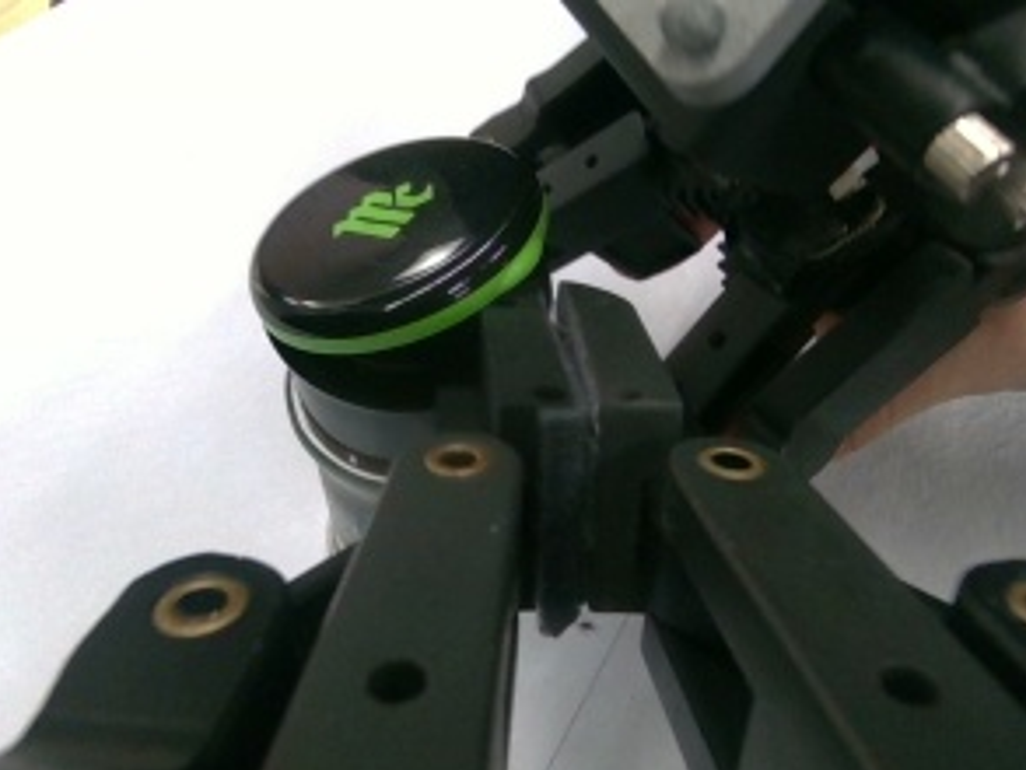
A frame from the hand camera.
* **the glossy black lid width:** 1.7in
